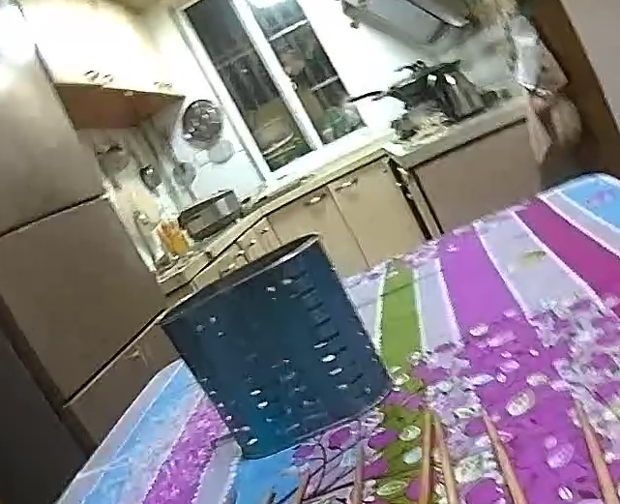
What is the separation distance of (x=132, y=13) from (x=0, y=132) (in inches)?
100.16

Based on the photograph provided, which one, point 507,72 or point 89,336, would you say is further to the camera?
point 507,72

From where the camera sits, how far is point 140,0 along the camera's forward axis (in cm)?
341.5

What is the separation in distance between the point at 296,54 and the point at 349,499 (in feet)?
12.07

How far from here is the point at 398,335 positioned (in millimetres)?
587

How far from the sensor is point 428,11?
2.31 metres

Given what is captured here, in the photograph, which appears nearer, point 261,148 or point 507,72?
point 507,72

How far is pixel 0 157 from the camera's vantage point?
1175mm

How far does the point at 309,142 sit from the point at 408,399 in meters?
3.48

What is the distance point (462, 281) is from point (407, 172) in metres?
1.28

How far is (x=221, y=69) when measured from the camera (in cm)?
377.2

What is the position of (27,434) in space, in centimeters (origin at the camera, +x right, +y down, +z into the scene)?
(-59.3, 35.0, 108.8)

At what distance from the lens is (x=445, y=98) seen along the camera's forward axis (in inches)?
85.63

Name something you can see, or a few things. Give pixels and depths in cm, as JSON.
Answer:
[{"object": "dark blue perforated utensil holder", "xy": [275, 351], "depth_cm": 45.9}]

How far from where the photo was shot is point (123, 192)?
309.4cm

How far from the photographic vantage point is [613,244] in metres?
0.53

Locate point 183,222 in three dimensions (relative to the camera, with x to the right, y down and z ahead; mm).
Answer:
(-706, -181, 3282)

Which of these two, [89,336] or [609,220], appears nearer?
[609,220]
